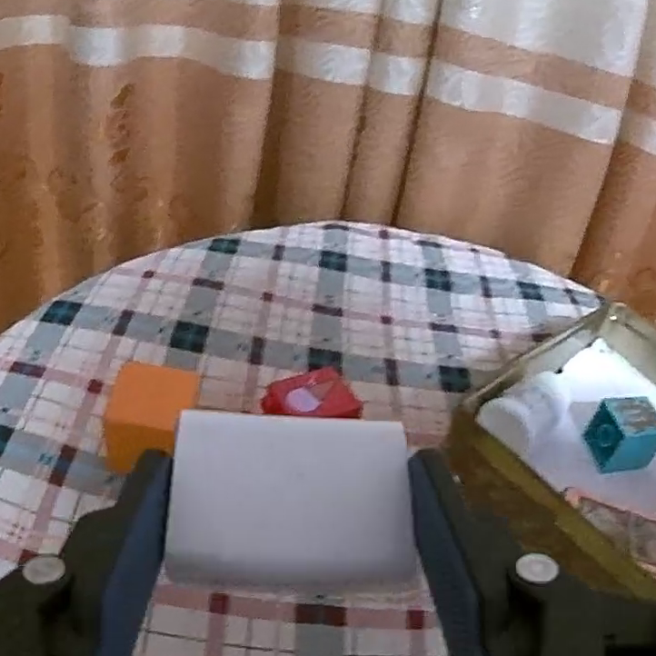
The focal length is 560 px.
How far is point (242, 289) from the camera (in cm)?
37.6
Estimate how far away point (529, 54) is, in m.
0.417
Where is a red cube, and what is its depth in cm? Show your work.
Location: (313, 396)
Endpoints: (267, 389), (353, 394)
Span in pixels = √((353 - 267)² + (394 - 389)²) = 86 px
Real span ≈ 4.3 cm
Distance = focal length × real span / span in pixels = 560 × 4.3 / 86 = 28.0 cm
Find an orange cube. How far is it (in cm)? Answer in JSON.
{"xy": [141, 416], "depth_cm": 23.7}
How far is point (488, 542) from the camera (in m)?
0.083
